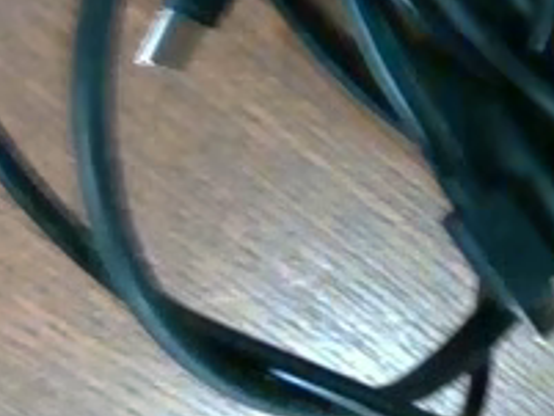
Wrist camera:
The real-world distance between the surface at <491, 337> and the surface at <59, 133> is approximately 7.6 centimetres.
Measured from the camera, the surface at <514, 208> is 13.0 centimetres away.
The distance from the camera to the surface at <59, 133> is 14.3 centimetres.
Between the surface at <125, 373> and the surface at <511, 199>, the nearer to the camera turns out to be the surface at <511, 199>.
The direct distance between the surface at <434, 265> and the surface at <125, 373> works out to 5.8 centimetres.
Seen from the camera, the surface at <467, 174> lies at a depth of 13.0 centimetres.
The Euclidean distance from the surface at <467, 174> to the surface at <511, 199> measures 0.8 centimetres.
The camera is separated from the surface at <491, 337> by 14.8 centimetres.
